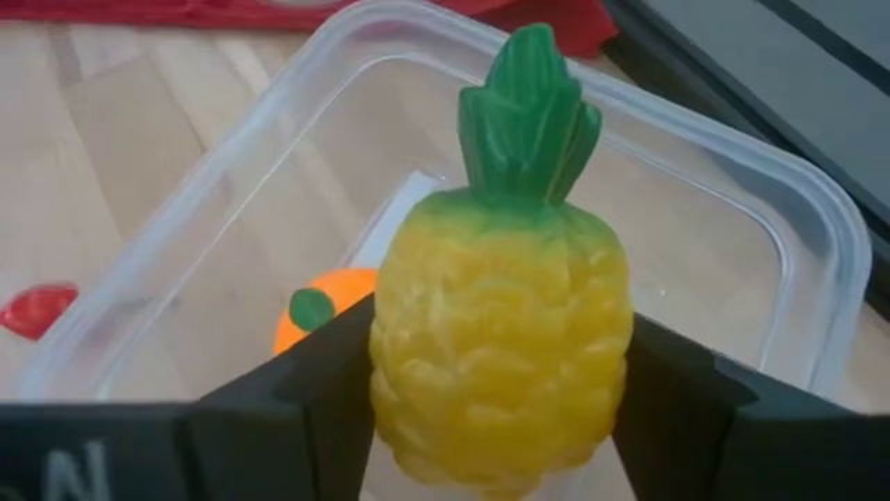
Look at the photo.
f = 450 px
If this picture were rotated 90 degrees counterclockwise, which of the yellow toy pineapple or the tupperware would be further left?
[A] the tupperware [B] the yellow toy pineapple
A
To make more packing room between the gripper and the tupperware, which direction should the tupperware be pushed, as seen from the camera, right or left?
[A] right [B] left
A
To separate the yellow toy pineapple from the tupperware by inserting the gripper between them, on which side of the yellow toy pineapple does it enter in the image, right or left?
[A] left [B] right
B
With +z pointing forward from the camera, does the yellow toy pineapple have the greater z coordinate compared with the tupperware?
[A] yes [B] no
B
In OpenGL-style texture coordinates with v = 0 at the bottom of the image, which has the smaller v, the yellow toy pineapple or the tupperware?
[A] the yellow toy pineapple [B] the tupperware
A
